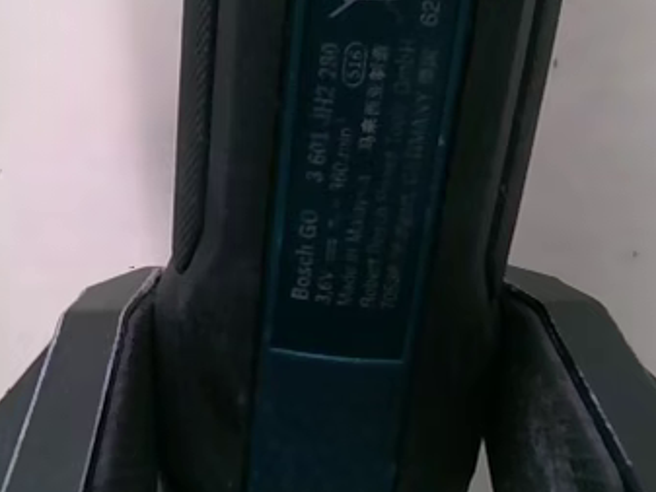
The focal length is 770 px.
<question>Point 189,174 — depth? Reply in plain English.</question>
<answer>Its depth is about 70 millimeters.</answer>
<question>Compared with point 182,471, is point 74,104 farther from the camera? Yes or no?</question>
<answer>yes</answer>
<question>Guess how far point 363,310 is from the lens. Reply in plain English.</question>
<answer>Approximately 69 millimeters.</answer>
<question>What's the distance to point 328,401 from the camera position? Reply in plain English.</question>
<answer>It's about 72 millimeters away.</answer>
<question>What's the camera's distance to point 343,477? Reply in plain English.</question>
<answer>I'd estimate 75 millimeters.</answer>
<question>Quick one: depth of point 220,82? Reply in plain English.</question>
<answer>Roughly 65 millimeters from the viewpoint.</answer>
